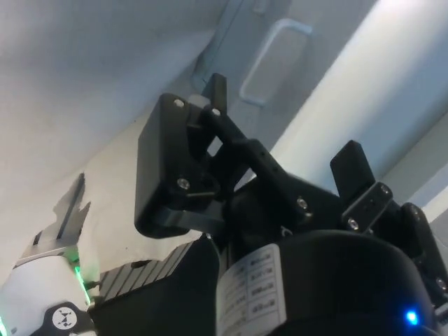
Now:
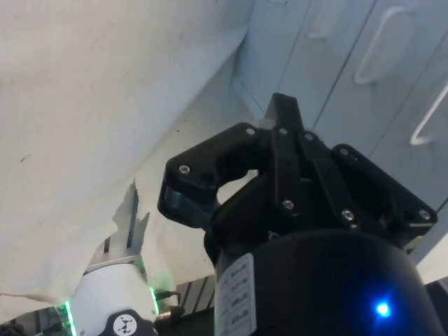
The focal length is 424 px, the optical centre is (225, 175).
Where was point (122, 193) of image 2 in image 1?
[69, 184]
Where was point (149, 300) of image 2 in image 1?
[81, 291]
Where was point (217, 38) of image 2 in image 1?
[190, 39]
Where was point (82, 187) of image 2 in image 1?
[32, 176]
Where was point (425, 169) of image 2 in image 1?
[391, 169]
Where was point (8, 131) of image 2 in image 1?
out of view
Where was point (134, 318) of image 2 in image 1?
[72, 311]
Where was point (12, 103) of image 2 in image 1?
out of view
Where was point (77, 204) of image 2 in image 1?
[22, 195]
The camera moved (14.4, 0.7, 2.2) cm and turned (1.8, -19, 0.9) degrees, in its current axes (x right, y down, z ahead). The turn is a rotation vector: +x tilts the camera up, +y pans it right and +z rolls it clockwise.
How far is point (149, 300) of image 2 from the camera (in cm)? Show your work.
Match in image 1: (81, 291)
Lens distortion: small
Without the rotation = (81, 291) rotated by (-1.8, 19, -0.9) degrees = (228, 300)
Shift in x = 228 - 149 = 79 px
Pixels from centre = 228 - 225 = 3 px
Depth = (focal length · move right - pixels from centre · move ahead) / shift = (424 · 14.4 - 3 · 2.2) / 79 = (6105.6 - 6.6) / 79 = 6099 / 79 = 77.2 cm
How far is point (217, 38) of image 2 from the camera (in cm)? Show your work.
Match in image 1: (190, 39)
Lens distortion: small
Without the rotation = (190, 39) rotated by (-1.8, 19, -0.9) degrees = (330, 50)
Shift in x = 330 - 217 = 113 px
Pixels from centre = 330 - 225 = 105 px
Depth = (focal length · move right - pixels from centre · move ahead) / shift = (424 · 14.4 - 105 · 2.2) / 113 = (6105.6 - 231) / 113 = 5874.6 / 113 = 52.0 cm
